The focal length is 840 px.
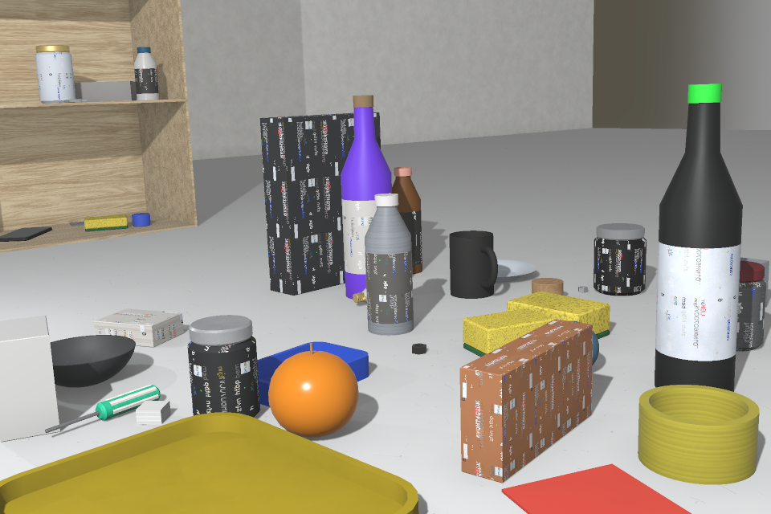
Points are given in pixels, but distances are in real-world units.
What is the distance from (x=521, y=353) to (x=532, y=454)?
0.084m

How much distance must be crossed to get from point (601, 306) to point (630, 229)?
0.238m

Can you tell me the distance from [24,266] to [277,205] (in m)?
0.627

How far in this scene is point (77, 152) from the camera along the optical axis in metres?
2.137

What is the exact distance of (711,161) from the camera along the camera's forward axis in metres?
0.793

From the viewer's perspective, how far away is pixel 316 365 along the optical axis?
738 mm

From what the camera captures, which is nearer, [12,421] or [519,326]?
[12,421]

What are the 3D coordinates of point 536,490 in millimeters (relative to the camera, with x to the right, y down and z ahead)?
(115, 178, 642)

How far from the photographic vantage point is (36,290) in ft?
4.613

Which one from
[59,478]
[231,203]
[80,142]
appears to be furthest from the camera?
[231,203]

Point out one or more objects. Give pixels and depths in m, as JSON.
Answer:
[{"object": "bowl", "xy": [87, 354], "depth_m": 0.982}, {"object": "box", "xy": [306, 198], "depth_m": 1.300}]

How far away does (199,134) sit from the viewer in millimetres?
4328

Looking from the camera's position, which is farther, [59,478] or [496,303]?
[496,303]

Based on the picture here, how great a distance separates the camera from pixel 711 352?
808 millimetres

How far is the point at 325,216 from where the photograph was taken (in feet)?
4.370

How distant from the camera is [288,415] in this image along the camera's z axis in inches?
28.79

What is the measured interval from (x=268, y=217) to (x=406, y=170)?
251 millimetres

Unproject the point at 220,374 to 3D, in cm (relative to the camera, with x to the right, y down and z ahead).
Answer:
(-15.2, 10.8, 77.5)
